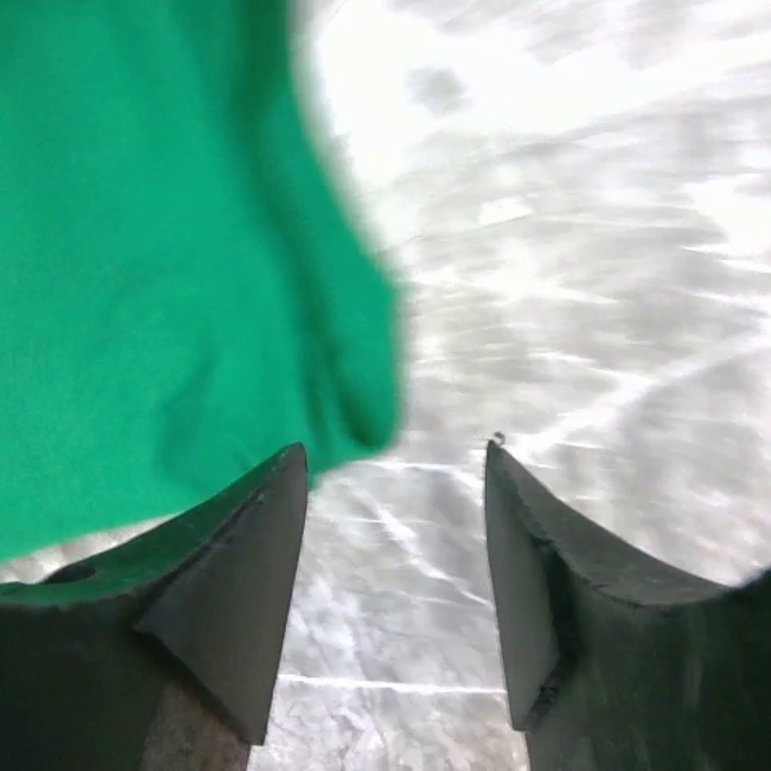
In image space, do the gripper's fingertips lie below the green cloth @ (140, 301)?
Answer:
Yes.
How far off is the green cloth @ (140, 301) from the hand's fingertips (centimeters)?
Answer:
Around 12.3cm.
